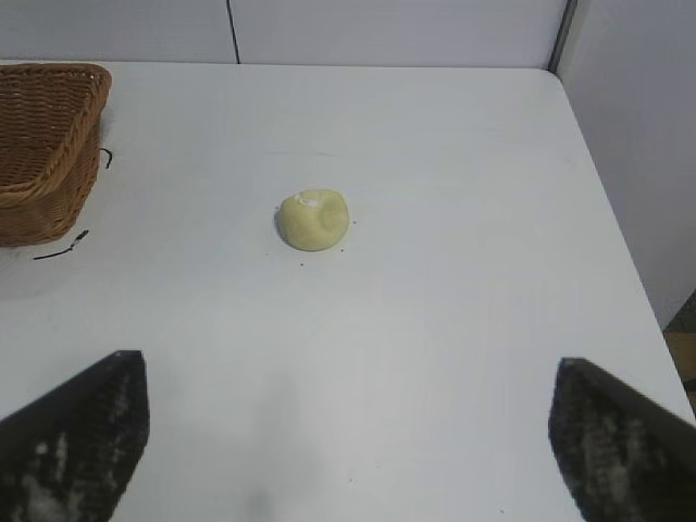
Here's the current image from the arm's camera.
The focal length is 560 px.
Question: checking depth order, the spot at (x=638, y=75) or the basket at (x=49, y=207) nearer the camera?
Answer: The basket at (x=49, y=207).

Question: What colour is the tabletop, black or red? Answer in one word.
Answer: White

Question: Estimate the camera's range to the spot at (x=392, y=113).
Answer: 60.7cm.

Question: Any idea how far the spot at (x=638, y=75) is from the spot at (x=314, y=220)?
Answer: 42.9cm.

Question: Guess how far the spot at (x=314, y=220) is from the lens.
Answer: 45.4cm.

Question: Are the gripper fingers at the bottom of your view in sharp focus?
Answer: No, they look blurry compared with the objects on the table.

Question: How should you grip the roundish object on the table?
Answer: Close the gripper gently around its sides, since it may be soft and could dent.

